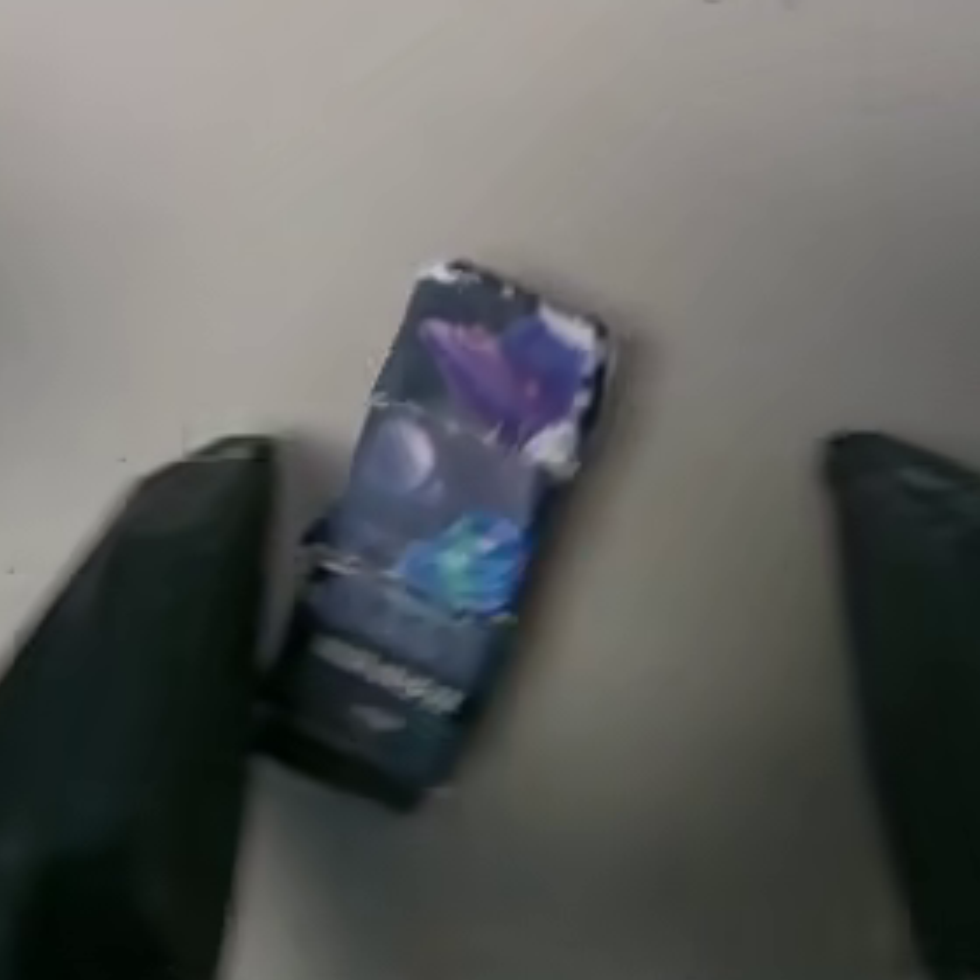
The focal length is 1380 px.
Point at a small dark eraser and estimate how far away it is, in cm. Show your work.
Location: (488, 397)
Opposite edges: (335, 777), (529, 293)
Size in pixels = sqrt((529 - 335)**2 + (777 - 293)**2) = 521 px
Real size ~ 4.3 cm
Distance = focal length * real size / size in pixels = 1380 * 4.3 / 521 = 11.4 cm
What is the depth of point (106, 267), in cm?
12.6
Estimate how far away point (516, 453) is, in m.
0.113
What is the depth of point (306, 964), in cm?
11.4
